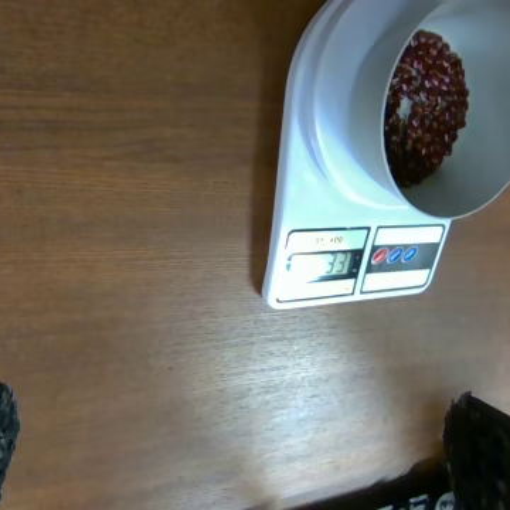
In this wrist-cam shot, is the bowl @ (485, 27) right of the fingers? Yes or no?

Yes.

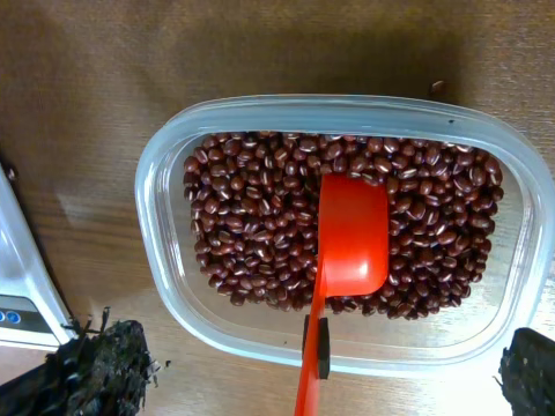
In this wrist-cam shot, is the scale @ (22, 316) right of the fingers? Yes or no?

No.

